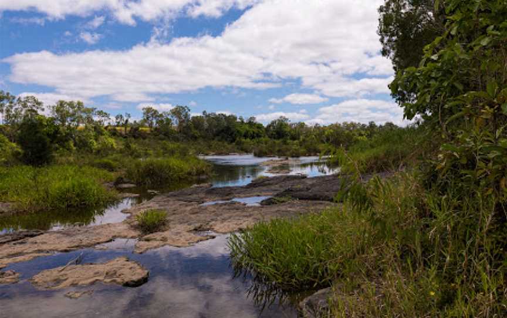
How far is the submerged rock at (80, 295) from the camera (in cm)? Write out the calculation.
Opposite edges: (64, 294), (91, 294)
Physical size ~ 36.4 cm
Size in the image = 91 - 64 = 27 px
Focal length ~ 340 px
Depth = focal length * physical size / size in the image = 340 * 36.4 / 27 = 458.4 cm
